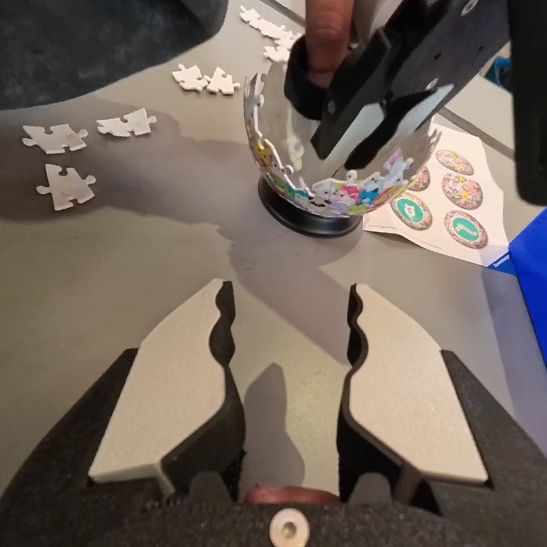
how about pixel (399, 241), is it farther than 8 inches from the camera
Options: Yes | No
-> Yes
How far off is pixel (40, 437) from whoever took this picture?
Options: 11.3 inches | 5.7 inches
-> 5.7 inches
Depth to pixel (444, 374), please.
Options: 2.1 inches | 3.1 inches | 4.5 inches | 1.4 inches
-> 3.1 inches
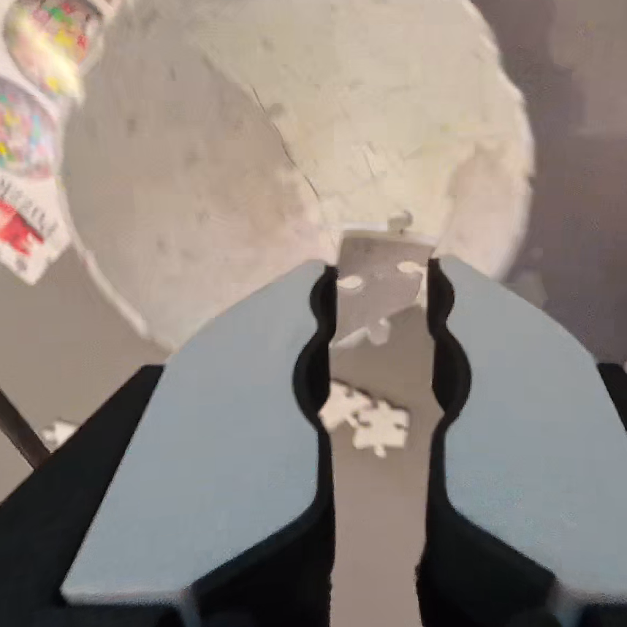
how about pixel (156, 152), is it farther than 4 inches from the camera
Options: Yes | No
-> Yes
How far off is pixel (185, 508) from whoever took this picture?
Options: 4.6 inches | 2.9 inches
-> 2.9 inches
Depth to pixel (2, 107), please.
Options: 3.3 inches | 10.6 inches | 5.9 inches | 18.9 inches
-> 10.6 inches
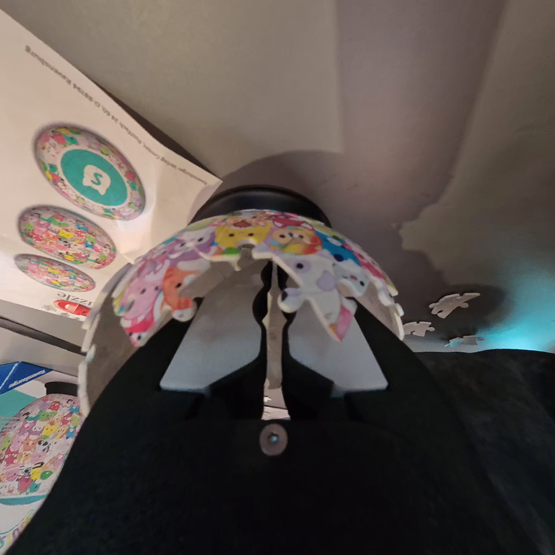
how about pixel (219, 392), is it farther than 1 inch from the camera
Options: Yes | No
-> Yes
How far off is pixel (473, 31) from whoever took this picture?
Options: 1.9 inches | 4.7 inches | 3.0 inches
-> 3.0 inches
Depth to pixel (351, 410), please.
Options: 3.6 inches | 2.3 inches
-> 2.3 inches
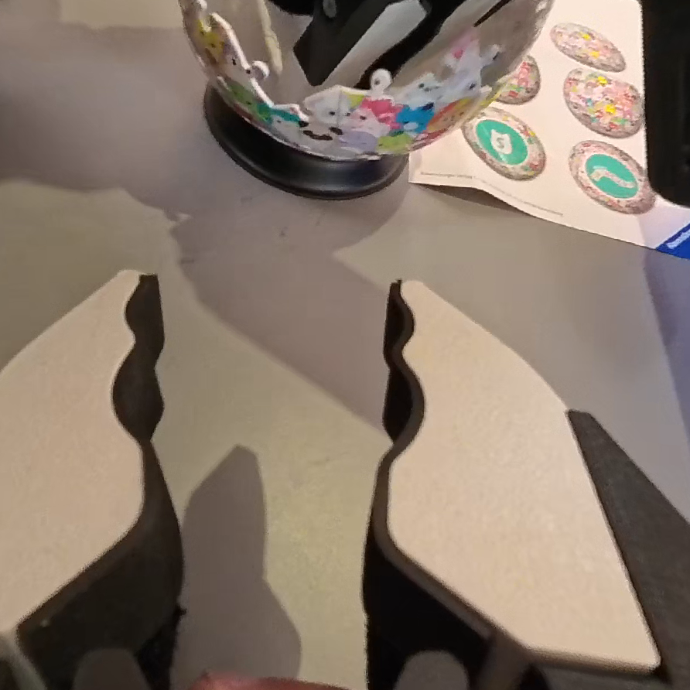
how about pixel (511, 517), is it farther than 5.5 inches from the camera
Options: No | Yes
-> No
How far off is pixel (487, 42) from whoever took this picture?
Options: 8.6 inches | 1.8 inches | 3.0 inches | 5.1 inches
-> 8.6 inches
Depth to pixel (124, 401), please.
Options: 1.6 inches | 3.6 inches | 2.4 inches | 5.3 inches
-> 3.6 inches
